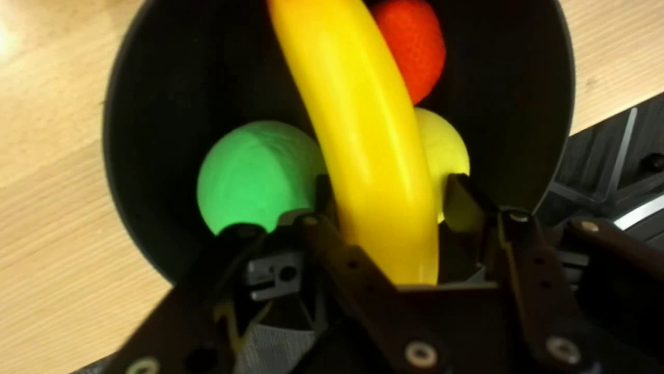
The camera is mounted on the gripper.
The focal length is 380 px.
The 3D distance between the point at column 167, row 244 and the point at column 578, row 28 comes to 23.3 centimetres.
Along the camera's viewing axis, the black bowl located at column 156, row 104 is 15.7 centimetres out.
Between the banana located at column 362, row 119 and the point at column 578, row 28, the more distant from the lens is the point at column 578, row 28.
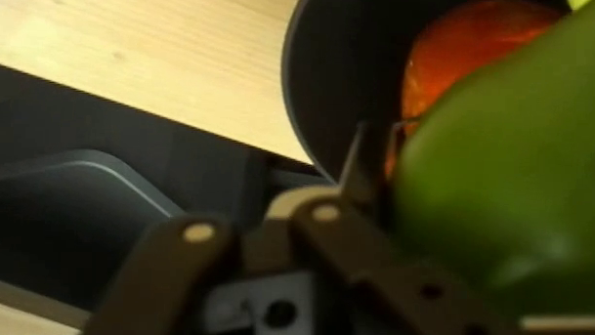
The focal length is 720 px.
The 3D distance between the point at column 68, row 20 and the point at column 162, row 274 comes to 21.7 centimetres.
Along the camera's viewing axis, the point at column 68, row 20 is 29.9 centimetres out.
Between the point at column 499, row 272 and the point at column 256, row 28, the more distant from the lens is the point at column 256, row 28.
